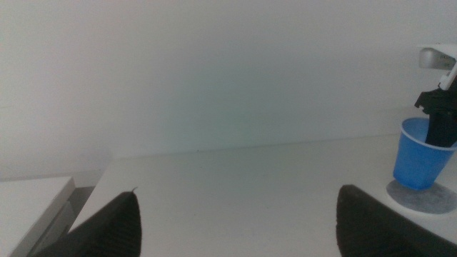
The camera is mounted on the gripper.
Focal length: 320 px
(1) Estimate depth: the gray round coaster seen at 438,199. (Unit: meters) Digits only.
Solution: 0.444
